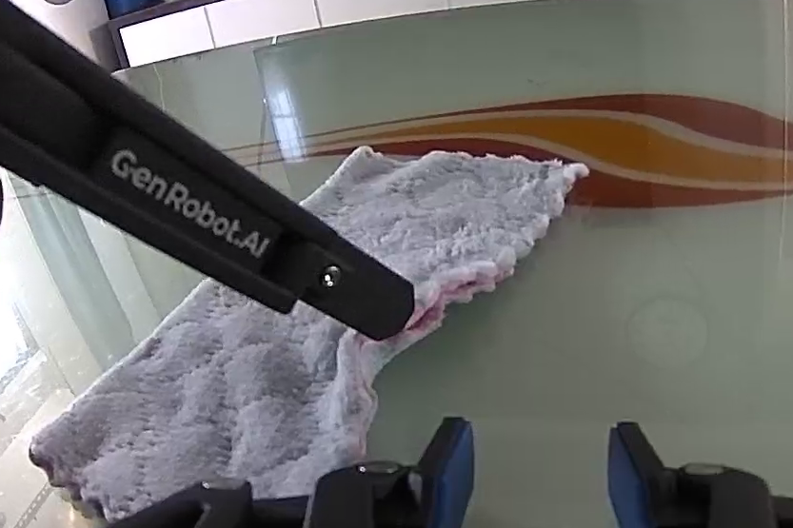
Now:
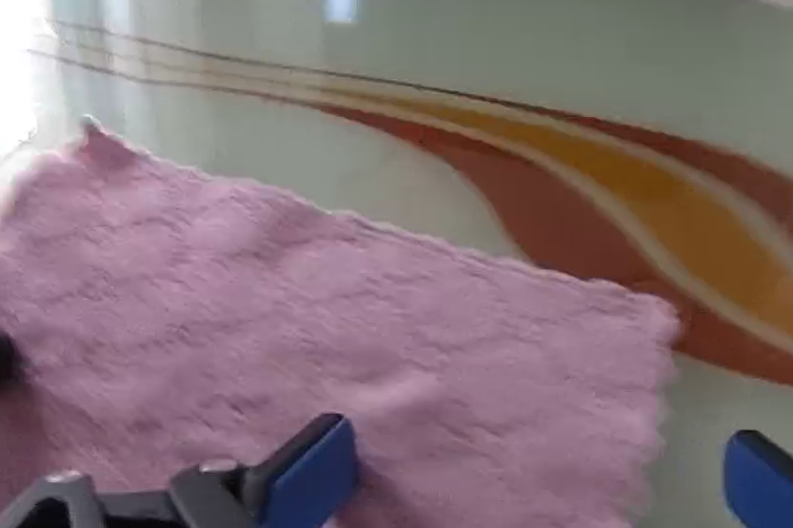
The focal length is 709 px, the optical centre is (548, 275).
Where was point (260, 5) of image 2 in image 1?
[258, 107]
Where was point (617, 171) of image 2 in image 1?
[546, 123]
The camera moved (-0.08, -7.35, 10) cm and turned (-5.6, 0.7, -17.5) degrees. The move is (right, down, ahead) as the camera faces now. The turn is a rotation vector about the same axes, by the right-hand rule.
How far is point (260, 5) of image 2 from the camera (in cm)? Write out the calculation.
Match in image 1: (258, 107)
Lens distortion: too large to triangulate
Depth by eye ~ 35.1 cm
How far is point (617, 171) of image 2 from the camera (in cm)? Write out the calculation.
Match in image 1: (546, 123)
Lens distortion: small
Corrected for the turn = (546, 123) rotated by (5.6, -0.7, 17.5) degrees = (595, 55)
Disparity in y = 55 - 171 = -116 px
Pixels from centre = 55 - 275 = -220 px
Depth = (focal length * move down - pixels from centre * move ahead) / disparity = (709 * (-7.35) - (-220) * 10) / (-116) = (-5211.15 - (-2200)) / (-116) = -3011.15 / (-116) = 26.0 cm
